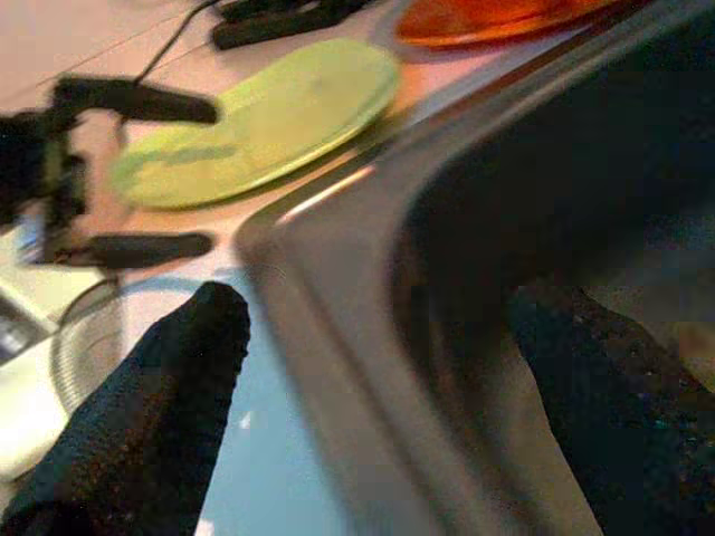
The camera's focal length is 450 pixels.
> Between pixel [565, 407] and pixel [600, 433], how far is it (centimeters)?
approx. 1.0 cm
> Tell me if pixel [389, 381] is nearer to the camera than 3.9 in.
no
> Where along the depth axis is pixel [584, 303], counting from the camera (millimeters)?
approx. 82 mm
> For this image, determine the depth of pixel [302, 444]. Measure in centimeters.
approx. 13.1 cm
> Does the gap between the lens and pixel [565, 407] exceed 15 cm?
no
